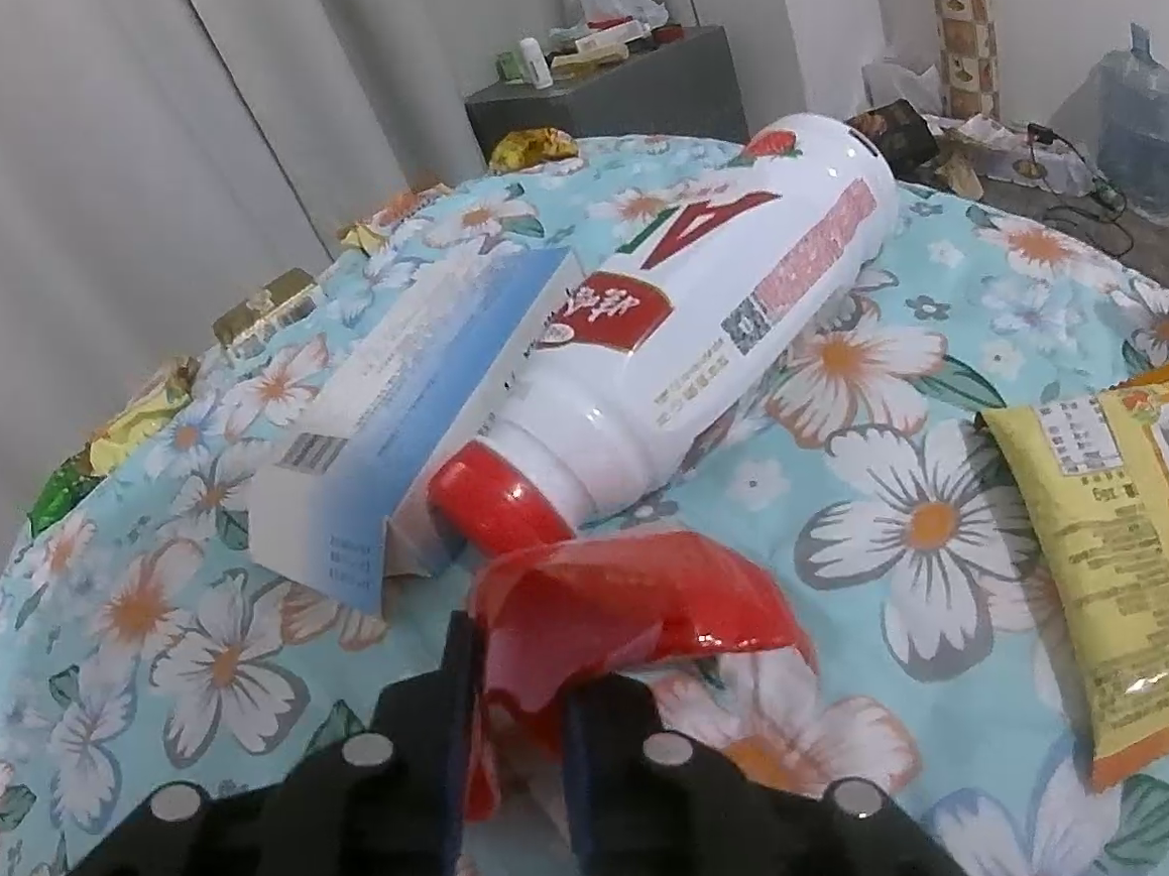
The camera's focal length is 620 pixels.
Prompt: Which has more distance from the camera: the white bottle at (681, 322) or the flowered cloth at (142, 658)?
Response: the flowered cloth

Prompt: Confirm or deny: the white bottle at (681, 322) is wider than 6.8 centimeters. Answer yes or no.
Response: no

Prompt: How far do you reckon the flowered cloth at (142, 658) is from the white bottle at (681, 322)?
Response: 22.5 centimeters

